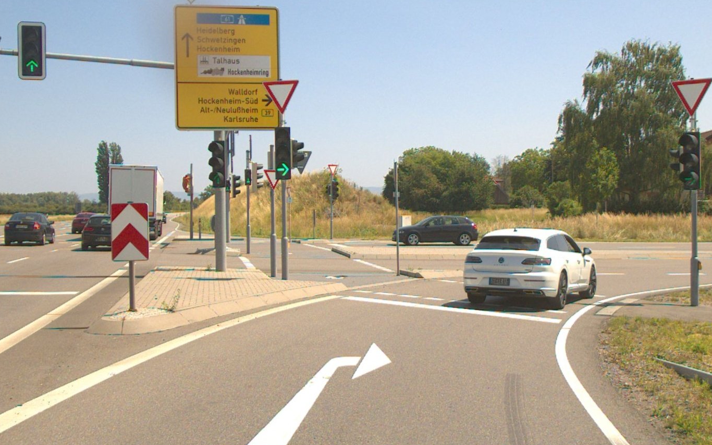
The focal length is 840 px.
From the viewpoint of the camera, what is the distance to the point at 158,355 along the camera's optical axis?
30.4 feet

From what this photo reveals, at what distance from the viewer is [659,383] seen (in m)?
7.80

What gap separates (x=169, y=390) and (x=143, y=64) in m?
15.3

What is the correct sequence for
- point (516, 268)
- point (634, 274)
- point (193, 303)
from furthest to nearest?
point (634, 274) → point (516, 268) → point (193, 303)

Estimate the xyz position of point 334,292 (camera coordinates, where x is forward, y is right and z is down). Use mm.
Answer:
(17797, -448, 1407)

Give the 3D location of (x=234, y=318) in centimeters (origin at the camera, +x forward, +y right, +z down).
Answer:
(1266, -183, 138)

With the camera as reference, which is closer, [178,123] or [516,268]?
[516,268]

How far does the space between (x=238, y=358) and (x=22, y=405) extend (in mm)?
2787

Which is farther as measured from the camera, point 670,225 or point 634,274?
point 670,225

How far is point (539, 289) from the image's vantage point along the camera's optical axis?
48.3ft

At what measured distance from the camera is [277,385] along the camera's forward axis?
760cm

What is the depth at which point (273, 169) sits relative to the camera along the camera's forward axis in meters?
22.3

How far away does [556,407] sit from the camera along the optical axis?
684 cm

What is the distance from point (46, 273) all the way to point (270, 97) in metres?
7.60

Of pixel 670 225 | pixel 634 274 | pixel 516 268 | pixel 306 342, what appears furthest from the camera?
pixel 670 225

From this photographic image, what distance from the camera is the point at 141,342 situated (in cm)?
1020

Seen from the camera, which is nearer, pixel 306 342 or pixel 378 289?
pixel 306 342

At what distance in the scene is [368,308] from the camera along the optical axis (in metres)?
14.8

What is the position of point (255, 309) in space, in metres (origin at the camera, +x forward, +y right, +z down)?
(14.06, -1.68, 1.39)

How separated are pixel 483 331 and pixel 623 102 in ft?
220

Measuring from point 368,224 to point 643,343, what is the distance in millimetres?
52757

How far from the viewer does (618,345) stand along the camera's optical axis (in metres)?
10.6

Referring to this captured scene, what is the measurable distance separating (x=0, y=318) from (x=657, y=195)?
2785 inches
